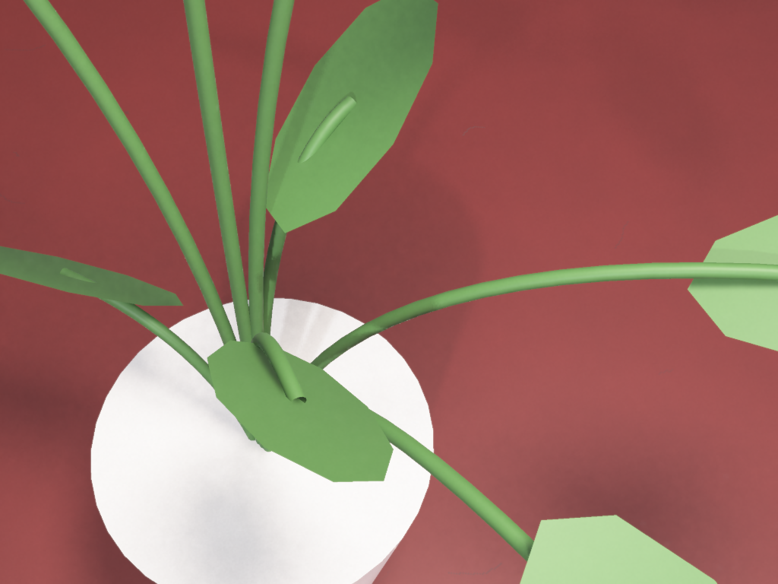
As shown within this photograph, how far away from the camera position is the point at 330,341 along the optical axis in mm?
373

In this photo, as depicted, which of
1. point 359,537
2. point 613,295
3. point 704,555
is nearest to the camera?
point 359,537

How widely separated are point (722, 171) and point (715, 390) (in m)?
0.138

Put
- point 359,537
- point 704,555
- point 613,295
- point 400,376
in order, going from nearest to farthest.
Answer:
point 359,537
point 400,376
point 704,555
point 613,295

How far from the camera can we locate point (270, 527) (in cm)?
33.4

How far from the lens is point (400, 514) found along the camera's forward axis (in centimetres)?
33.7

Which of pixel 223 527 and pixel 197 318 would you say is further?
pixel 197 318

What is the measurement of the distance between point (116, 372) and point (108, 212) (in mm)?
97

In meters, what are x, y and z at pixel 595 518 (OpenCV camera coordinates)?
(0.038, 0.042, 0.191)

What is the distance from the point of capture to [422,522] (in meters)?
0.446

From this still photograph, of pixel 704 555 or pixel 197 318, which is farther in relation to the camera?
pixel 704 555

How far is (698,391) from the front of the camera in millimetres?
485

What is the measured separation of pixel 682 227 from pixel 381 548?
11.23 inches

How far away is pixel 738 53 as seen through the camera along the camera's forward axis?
612 mm

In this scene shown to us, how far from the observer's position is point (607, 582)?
187 millimetres

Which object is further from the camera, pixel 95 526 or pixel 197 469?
pixel 95 526

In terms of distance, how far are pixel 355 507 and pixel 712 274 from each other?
0.151m

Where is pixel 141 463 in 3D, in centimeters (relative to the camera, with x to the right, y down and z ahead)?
(-8.3, 5.8, 34.5)

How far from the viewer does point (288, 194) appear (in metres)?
0.257

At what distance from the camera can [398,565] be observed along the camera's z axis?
0.435m

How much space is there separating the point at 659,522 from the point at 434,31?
0.897ft

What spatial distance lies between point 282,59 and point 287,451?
7.9 centimetres

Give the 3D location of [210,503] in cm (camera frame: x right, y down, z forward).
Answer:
(-5.9, 7.0, 33.8)
